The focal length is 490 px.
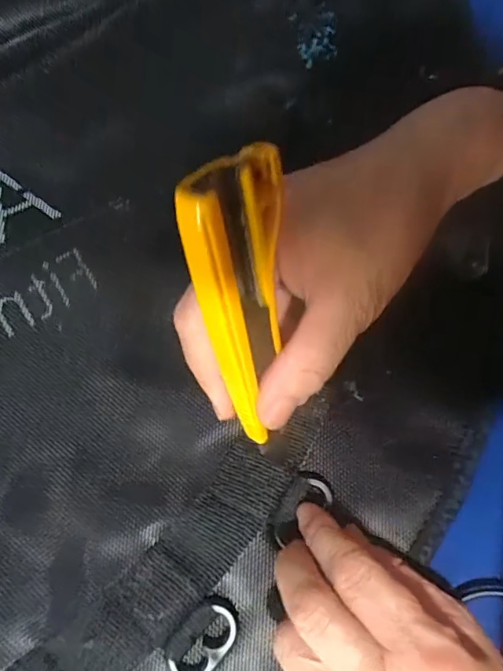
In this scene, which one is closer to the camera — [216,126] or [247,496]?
[247,496]

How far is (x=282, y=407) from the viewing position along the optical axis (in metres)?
0.204

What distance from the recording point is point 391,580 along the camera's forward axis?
0.684ft

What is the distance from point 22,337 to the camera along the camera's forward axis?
285mm

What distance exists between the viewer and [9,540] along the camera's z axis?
25.5cm

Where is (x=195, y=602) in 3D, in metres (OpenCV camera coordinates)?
(-0.029, 0.136, 0.249)

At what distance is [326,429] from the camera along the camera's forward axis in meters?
0.287

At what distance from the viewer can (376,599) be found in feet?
0.665

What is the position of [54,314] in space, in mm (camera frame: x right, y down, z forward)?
(-116, -12, 290)

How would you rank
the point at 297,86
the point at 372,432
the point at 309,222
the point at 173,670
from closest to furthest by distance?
the point at 309,222, the point at 173,670, the point at 372,432, the point at 297,86

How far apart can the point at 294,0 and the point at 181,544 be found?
0.356 m

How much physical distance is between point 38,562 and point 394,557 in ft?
0.592

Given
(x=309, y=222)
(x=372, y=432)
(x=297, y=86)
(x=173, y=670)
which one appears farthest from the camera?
(x=297, y=86)

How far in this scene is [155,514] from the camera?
0.265m

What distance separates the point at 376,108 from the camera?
1.096 feet

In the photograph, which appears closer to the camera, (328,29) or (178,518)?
(178,518)

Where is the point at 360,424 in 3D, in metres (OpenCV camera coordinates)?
(0.064, 0.052, 0.288)

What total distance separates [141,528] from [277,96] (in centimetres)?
28.4

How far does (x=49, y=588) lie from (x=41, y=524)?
0.032 metres

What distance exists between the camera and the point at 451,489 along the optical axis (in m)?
0.270

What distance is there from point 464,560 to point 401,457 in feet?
0.201

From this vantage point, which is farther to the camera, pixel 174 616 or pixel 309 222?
pixel 174 616
